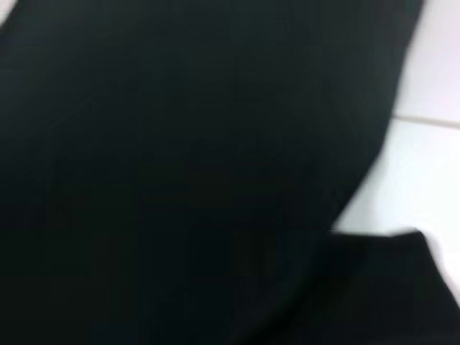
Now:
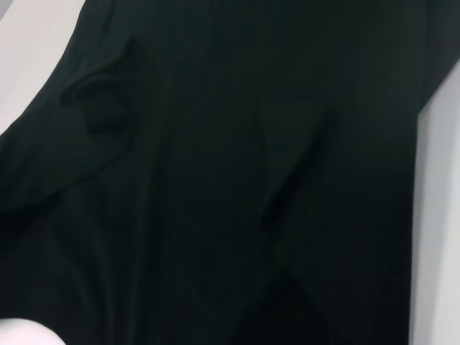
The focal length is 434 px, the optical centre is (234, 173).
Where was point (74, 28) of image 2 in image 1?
out of view
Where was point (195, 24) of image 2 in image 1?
[38, 168]
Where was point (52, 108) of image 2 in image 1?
out of view
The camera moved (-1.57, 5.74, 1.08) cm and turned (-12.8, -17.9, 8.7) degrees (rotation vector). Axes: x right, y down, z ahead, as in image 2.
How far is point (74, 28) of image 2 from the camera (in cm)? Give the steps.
Same point in image 1: out of view, so can't triangulate
Depth ≈ 52.4 cm
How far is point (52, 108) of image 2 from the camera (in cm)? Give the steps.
Same point in image 1: out of view, so can't triangulate
Depth ≈ 46.0 cm
